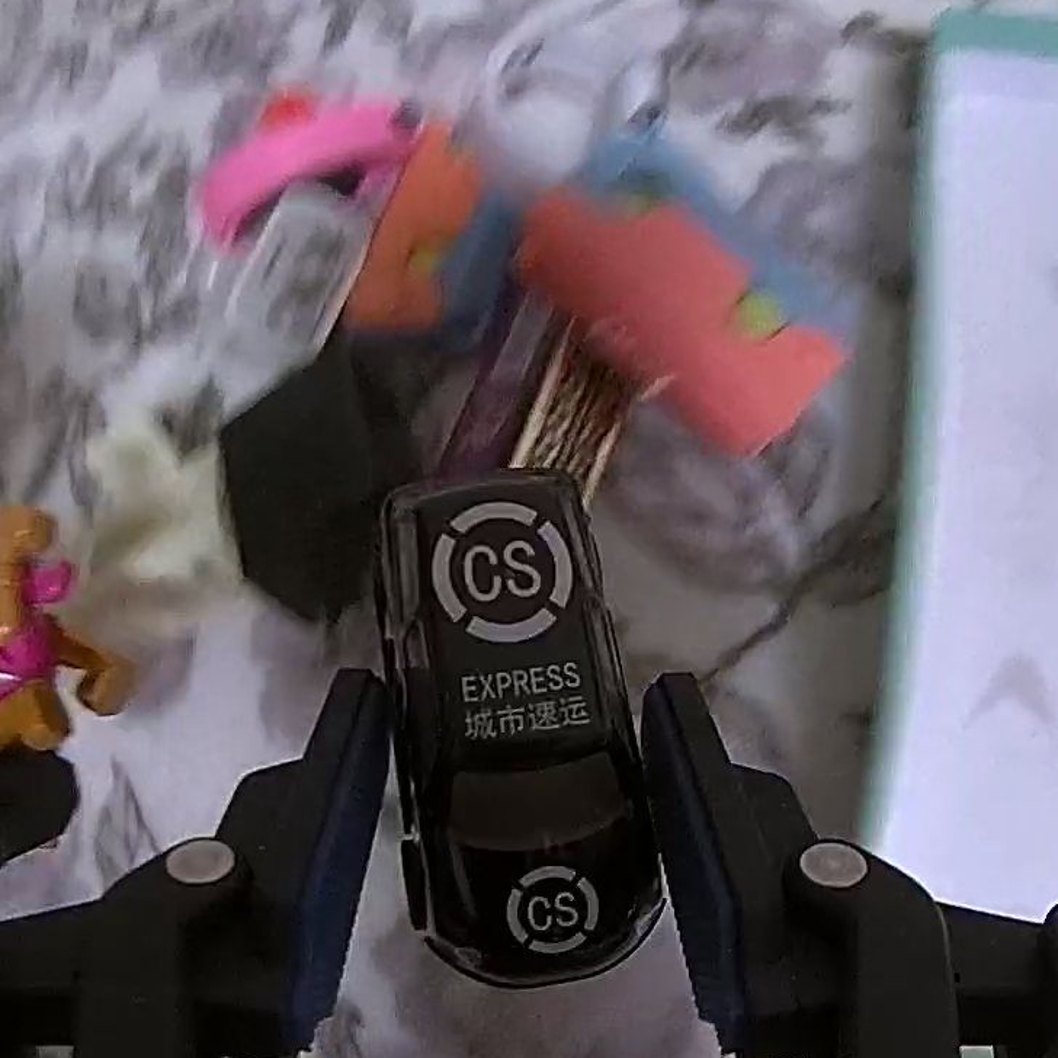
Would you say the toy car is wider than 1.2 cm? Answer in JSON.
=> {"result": true}
